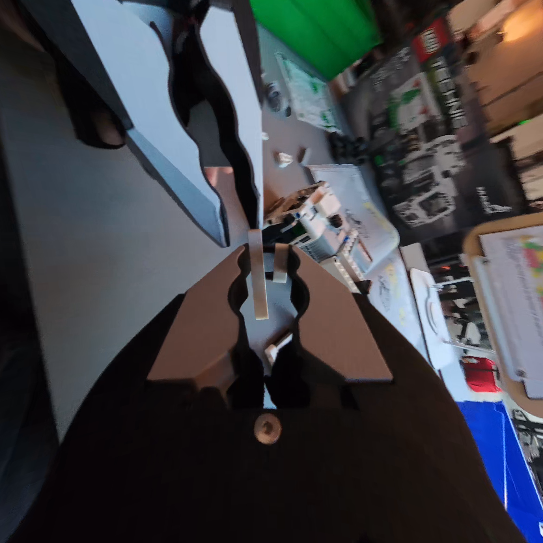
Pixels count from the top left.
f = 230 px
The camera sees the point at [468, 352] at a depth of 354.2 centimeters.
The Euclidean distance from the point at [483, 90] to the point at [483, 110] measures 685.0 centimeters.
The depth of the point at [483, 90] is 470.0 centimeters.
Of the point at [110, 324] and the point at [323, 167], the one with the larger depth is the point at [323, 167].
